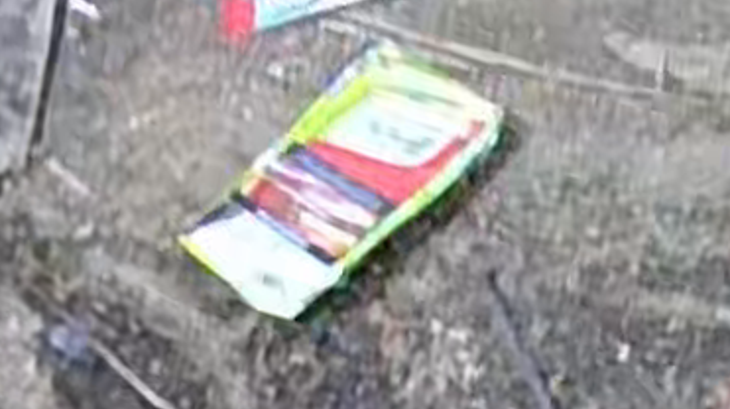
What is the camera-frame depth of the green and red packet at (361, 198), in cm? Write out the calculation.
Edges: (236, 293), (454, 78)
True span across the line of sight ≈ 10.6 cm
Span in the image = √((454 - 236)² + (293 - 78)²) = 306 px
Focal length ≈ 1510 px
Distance from the camera = focal length × true span / span in the image = 1510 × 10.6 / 306 = 52.3 cm
